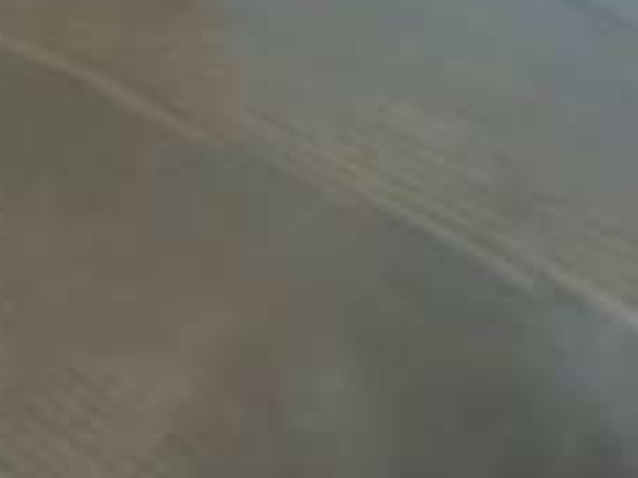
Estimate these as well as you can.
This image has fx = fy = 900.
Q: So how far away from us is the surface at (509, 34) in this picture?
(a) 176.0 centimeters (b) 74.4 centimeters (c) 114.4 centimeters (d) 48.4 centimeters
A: (d) 48.4 centimeters
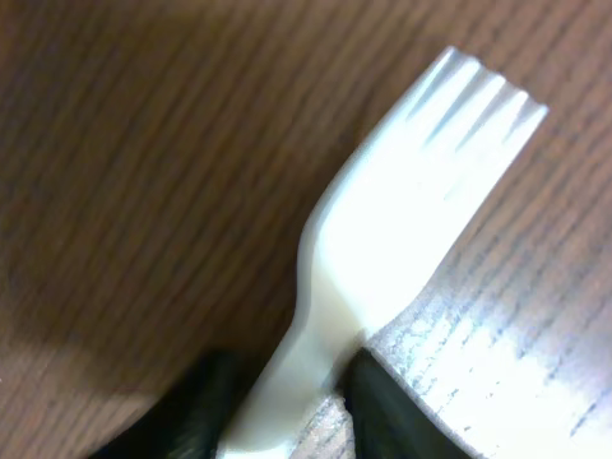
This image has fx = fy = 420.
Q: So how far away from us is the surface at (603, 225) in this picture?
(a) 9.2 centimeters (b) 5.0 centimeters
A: (a) 9.2 centimeters
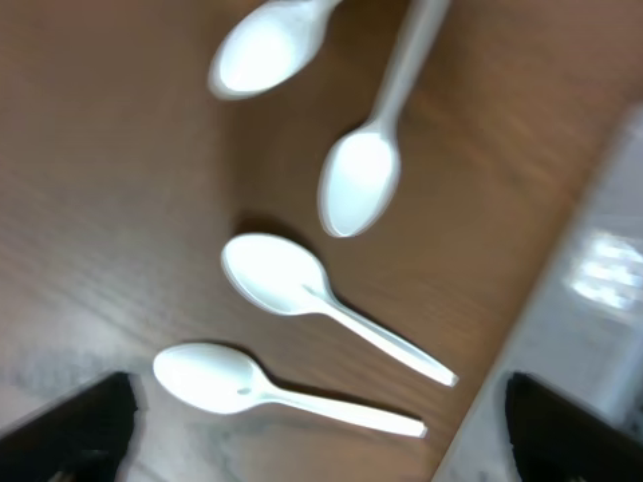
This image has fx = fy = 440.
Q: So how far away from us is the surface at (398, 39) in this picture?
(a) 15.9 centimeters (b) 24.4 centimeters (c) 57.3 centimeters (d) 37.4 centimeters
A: (b) 24.4 centimeters
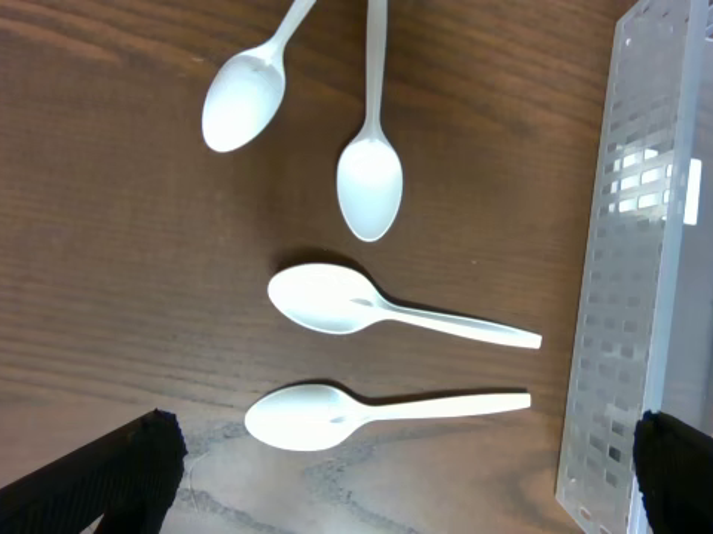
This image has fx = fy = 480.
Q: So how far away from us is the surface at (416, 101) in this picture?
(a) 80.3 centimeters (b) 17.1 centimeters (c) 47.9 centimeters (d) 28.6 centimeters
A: (d) 28.6 centimeters
